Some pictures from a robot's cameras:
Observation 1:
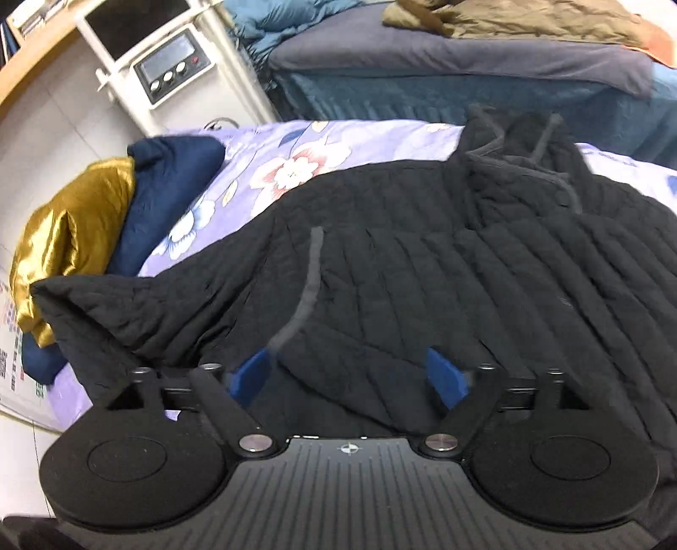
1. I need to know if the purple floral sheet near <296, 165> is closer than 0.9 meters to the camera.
Yes
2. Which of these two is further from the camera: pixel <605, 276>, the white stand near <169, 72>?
The white stand near <169, 72>
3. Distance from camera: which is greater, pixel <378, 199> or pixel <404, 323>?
Pixel <378, 199>
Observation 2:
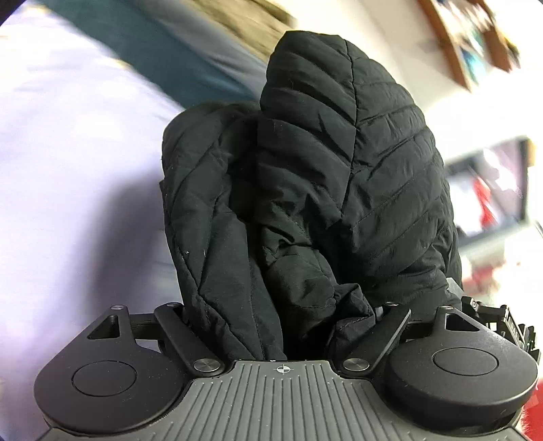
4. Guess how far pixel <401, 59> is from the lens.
About 0.985 meters
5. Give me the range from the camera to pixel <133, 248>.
About 0.188 meters
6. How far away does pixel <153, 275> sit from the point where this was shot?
About 0.194 meters
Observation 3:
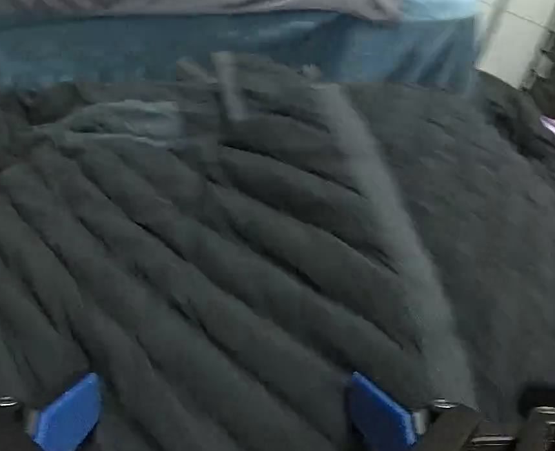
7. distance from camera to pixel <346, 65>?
About 0.769 meters
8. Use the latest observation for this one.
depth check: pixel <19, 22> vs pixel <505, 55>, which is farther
Pixel <505, 55>
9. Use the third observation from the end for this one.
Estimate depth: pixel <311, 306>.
About 0.249 meters
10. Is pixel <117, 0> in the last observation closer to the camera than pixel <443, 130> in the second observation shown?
Yes
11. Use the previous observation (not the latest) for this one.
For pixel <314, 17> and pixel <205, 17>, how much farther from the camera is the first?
About 0.390 meters
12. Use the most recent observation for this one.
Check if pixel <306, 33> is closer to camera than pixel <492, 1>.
Yes
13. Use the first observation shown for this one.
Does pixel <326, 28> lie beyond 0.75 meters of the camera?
Yes
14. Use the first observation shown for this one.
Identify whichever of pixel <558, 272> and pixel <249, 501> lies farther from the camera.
Pixel <558, 272>
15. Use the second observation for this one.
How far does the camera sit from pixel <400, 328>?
About 0.078 meters
